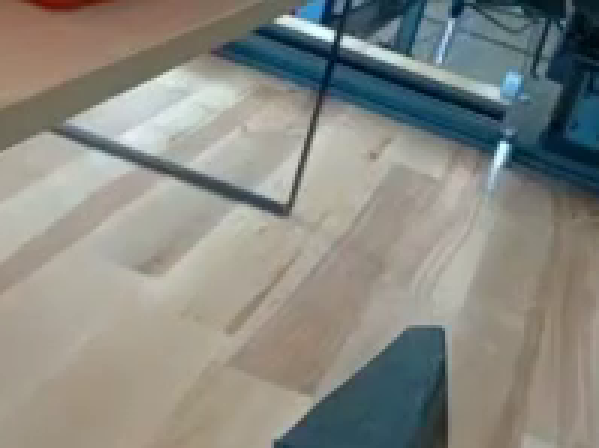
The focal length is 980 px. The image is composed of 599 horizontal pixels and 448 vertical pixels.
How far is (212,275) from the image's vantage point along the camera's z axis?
1.568ft

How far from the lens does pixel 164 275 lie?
0.468 metres

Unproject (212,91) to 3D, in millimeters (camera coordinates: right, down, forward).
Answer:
(-59, -94, 704)

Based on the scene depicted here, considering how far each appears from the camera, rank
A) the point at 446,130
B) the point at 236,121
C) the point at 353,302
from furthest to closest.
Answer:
the point at 446,130
the point at 236,121
the point at 353,302

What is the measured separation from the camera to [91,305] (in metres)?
0.435

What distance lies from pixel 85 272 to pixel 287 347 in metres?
0.097

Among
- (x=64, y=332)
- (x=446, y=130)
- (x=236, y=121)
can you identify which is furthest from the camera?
(x=446, y=130)

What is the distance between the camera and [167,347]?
0.417 meters

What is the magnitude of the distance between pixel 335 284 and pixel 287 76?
311 millimetres

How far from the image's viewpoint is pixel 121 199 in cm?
52.6

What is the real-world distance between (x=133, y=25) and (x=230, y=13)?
2.06 inches

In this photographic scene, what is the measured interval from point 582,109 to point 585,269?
176mm

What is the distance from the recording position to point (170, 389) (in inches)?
15.47

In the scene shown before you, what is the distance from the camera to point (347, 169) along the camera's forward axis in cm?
63.6

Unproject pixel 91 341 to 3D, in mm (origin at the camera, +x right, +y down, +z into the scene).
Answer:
(-81, 47, 410)

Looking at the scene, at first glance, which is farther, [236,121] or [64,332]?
[236,121]

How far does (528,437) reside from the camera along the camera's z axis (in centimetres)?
41.5

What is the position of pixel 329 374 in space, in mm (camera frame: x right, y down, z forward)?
(14, 65, 427)

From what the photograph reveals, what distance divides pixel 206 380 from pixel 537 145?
0.408 m

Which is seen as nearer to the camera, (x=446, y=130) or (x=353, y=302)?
(x=353, y=302)

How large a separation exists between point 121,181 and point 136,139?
0.061 metres

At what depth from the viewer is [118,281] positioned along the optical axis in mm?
454
